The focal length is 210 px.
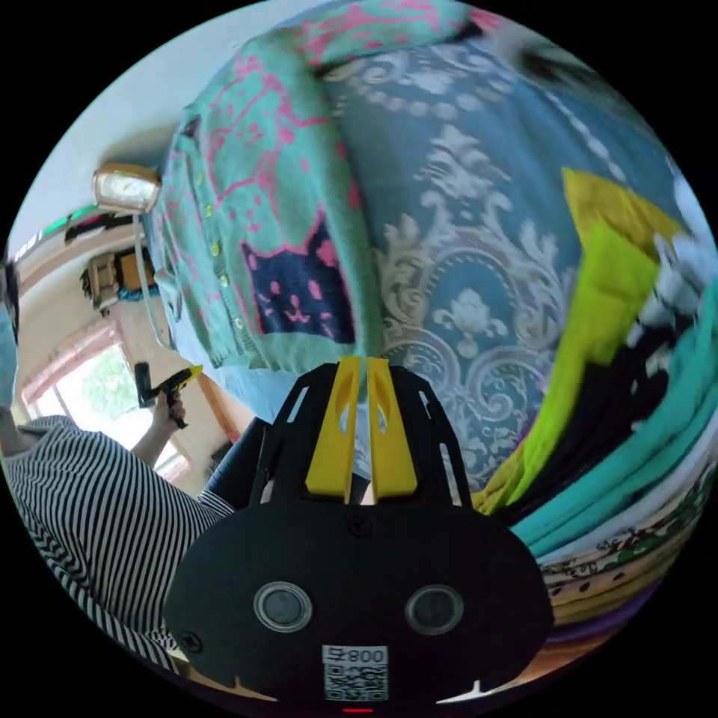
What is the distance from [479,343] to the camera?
199mm

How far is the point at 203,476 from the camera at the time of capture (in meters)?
3.421

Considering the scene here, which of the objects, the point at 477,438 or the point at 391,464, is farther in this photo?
the point at 477,438

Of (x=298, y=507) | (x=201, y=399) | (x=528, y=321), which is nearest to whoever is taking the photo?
(x=298, y=507)

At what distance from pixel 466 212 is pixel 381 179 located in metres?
0.094

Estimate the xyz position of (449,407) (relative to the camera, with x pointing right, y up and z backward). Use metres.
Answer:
(0.111, -0.054, -0.251)

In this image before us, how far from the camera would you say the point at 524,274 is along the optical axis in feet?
0.475

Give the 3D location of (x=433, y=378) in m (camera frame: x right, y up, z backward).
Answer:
(0.087, -0.016, -0.245)

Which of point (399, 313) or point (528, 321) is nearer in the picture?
point (528, 321)

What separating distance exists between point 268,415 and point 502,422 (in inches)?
21.81

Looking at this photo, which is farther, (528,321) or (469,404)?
(469,404)

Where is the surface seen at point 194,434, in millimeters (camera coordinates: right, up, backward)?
(-3325, -1375, -3235)

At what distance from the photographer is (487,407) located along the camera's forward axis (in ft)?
0.728

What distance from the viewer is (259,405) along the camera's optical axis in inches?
22.32

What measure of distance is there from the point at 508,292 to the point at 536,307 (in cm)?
3.1

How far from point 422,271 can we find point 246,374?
1.760ft

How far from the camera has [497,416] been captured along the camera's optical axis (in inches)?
8.61

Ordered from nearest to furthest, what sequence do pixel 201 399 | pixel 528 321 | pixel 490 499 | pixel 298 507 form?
pixel 298 507
pixel 528 321
pixel 490 499
pixel 201 399

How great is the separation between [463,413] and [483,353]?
8.6 cm

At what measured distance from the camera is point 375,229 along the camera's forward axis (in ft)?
0.648

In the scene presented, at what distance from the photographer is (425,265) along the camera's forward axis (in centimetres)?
19.1

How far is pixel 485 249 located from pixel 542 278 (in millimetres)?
59

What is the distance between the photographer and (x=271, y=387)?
1.557 ft
